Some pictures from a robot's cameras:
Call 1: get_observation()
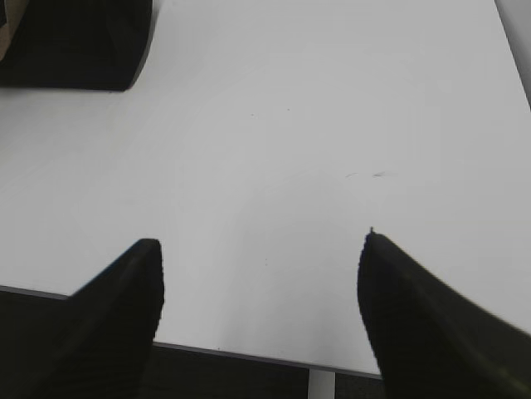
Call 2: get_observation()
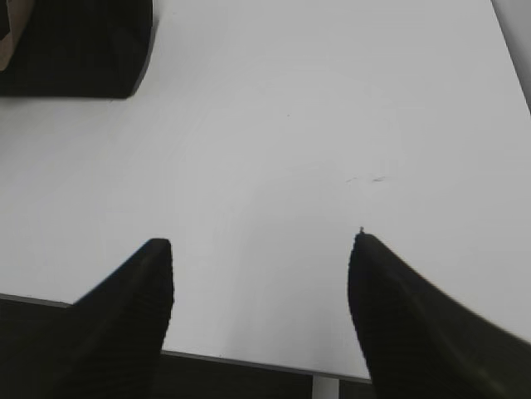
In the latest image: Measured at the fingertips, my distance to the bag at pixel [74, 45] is 38.2 centimeters.
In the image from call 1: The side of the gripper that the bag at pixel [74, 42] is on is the left.
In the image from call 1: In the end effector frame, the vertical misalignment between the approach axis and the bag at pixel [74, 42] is 3.3 centimeters up.
